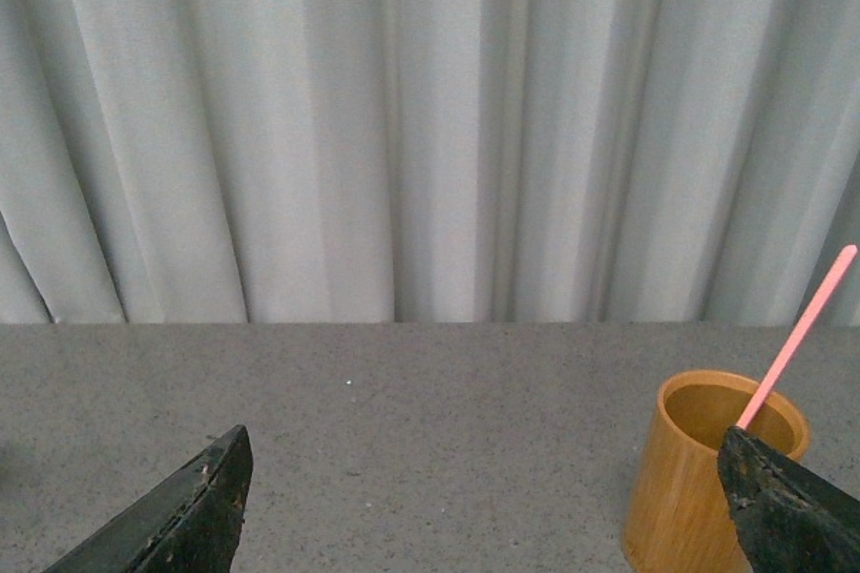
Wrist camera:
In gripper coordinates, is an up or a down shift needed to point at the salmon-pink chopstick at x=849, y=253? Down.
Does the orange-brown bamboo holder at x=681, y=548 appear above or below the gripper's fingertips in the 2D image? Below.
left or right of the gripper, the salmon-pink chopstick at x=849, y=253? Right.
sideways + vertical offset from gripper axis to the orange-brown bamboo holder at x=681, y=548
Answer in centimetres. Right: 14.7cm, down: 22.7cm.
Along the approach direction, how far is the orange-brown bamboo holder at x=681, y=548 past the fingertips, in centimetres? 15.1cm.
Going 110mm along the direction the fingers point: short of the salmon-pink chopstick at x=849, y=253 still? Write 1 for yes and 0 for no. 1
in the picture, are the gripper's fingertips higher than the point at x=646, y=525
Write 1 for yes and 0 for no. 1.
